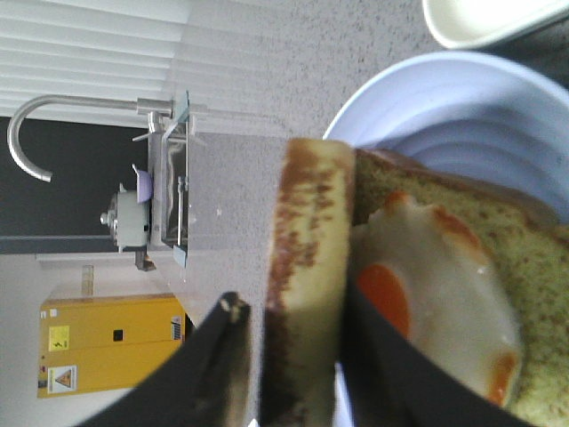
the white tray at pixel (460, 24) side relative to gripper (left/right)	Right.
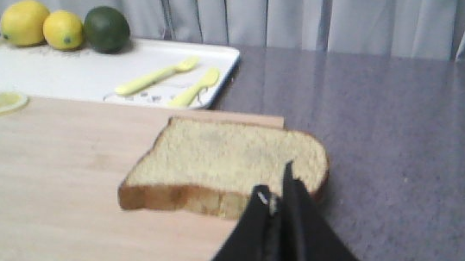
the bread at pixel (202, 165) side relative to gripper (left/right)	Left.
